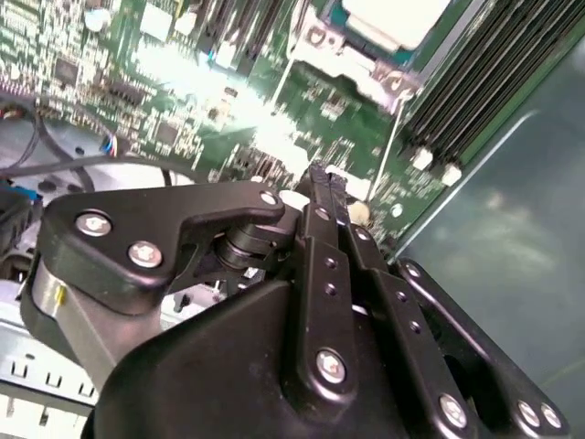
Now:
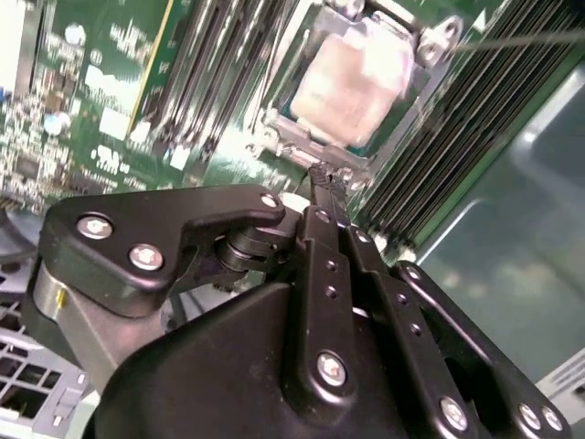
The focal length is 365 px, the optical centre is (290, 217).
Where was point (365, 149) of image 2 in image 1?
[417, 51]
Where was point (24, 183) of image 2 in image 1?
[62, 90]
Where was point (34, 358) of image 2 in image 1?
hidden
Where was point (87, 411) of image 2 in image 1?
hidden
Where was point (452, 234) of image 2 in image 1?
[501, 150]
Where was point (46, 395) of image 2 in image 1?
hidden
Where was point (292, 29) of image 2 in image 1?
out of view
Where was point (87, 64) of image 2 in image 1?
out of view
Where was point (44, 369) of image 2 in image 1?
hidden
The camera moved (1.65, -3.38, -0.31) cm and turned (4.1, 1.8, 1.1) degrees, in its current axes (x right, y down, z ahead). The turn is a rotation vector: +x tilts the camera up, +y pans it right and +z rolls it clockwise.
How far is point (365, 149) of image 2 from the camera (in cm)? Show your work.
Match in image 1: (417, 51)
Lens distortion: small
Corrected for the turn = (417, 51) rotated by (-4.1, -1.8, -1.1) degrees = (398, 81)
Disparity in y = 81 - 149 = -68 px
Pixels from centre = 81 - 217 = -136 px
Depth = (focal length · move down - pixels from centre · move ahead) / disparity = (365 · (-3.38) - (-136) · (-0.31)) / (-68) = (-1233.7 - 42.16) / (-68) = -1275.86 / (-68) = 18.8 cm
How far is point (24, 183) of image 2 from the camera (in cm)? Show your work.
Match in image 1: (62, 90)
Lens distortion: small
Corrected for the turn = (62, 90) rotated by (-4.1, -1.8, -1.1) degrees = (49, 121)
Disparity in y = 121 - 183 = -62 px
Pixels from centre = 121 - 217 = -96 px
Depth = (focal length · move down - pixels from centre · move ahead) / disparity = (365 · (-3.38) - (-96) · (-0.31)) / (-62) = (-1233.7 - 29.76) / (-62) = -1263.46 / (-62) = 20.4 cm
